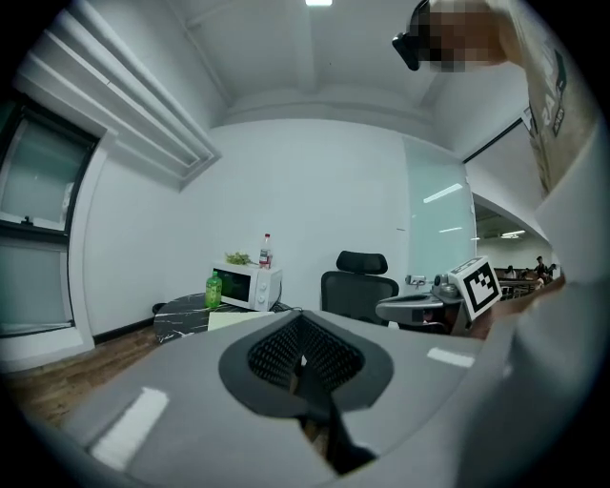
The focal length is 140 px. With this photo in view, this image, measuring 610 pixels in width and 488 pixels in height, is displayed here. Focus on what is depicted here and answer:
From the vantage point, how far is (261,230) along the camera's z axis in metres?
1.25

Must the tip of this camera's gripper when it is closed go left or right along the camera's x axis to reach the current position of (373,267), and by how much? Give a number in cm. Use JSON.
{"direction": "right", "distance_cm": 49.8}

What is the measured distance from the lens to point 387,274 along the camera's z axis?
1.10m

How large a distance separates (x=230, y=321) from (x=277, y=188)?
1.12 m

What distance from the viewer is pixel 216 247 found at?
1.28 m

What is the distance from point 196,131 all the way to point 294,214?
1227 mm

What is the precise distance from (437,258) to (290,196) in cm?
149.6

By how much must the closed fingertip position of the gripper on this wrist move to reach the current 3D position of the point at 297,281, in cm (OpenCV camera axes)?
(-5.7, 27.9, 105.8)

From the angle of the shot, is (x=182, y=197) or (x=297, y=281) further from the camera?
(x=182, y=197)

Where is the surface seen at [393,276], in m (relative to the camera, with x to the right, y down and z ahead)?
(0.763, 0.301, 1.097)

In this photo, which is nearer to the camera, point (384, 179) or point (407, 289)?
point (407, 289)

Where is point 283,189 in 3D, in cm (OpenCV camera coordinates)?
(-18.5, -48.2, 126.7)

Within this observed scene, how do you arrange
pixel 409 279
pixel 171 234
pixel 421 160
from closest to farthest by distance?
pixel 409 279 → pixel 421 160 → pixel 171 234

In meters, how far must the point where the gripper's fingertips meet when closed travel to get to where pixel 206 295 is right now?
0.90

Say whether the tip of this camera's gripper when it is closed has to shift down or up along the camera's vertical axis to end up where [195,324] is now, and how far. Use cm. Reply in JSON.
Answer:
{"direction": "down", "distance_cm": 32.7}

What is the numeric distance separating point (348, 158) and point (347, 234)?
0.75 m

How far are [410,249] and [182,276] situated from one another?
2.31m

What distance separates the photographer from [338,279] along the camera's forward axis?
1008mm

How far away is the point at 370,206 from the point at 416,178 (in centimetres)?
64.1

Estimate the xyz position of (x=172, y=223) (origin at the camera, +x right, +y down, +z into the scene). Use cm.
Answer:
(-156.4, -21.6, 135.2)

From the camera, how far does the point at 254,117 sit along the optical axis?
161.8 cm

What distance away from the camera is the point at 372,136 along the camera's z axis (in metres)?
1.25

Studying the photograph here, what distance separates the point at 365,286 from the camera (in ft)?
3.13

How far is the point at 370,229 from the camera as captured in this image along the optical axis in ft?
3.80

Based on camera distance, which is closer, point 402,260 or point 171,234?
point 402,260

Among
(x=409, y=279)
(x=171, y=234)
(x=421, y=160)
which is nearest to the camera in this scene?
(x=409, y=279)

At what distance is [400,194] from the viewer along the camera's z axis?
1160 millimetres
